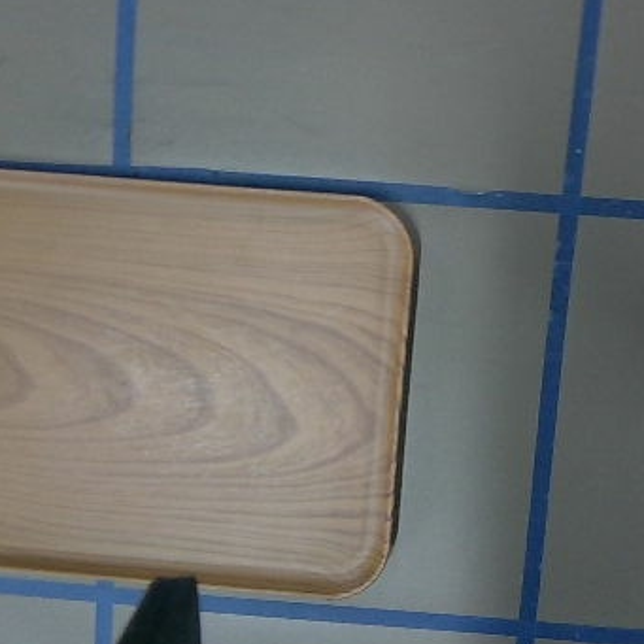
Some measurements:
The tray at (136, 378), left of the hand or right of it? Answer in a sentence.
The answer is left.
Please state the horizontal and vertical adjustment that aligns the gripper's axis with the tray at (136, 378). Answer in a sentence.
It's 0.154 m to the left and 0.030 m down.
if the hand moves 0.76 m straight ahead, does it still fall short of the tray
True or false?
False
